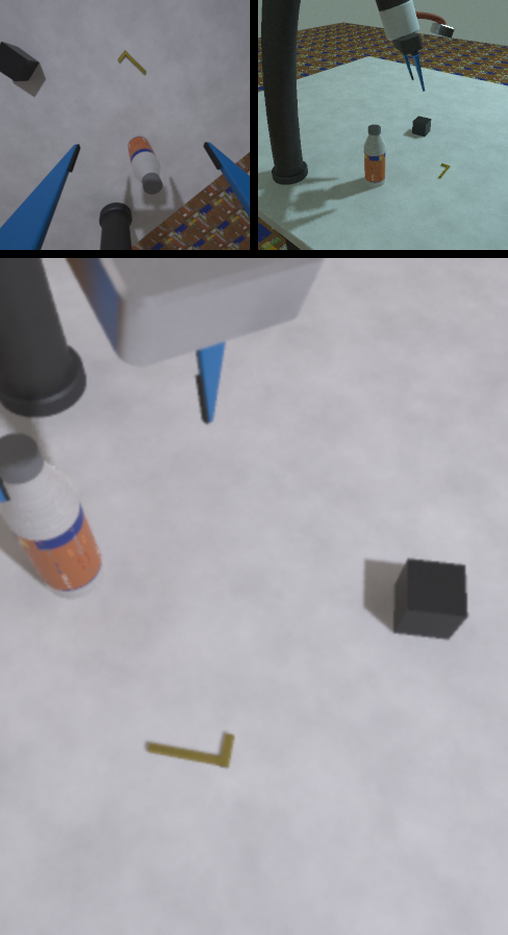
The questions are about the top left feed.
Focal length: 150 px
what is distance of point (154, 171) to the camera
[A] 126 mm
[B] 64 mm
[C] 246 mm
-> C
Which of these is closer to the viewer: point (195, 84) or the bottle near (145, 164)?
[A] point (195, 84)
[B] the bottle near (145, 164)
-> B
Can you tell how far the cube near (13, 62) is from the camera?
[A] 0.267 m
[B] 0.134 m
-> A
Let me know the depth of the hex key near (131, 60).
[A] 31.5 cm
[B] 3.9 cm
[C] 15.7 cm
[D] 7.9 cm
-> A
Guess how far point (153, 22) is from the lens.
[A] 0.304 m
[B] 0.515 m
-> A
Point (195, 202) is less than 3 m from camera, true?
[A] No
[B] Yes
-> B
